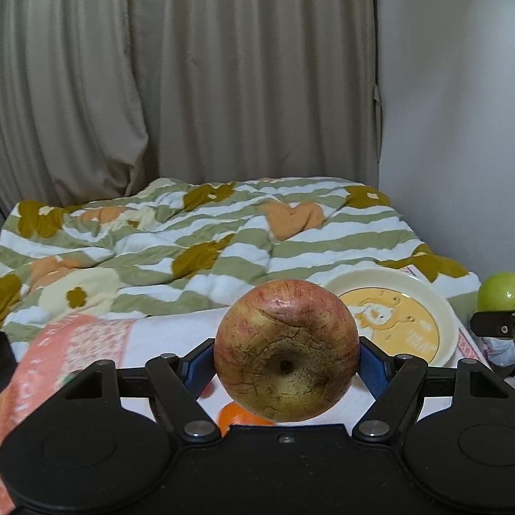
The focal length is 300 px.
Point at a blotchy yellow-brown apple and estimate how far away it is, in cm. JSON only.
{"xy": [286, 344], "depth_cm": 11.7}
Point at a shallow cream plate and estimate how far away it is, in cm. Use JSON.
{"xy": [396, 310], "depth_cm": 40.5}
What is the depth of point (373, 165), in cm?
136.6
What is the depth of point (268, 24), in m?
0.951
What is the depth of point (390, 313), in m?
0.400
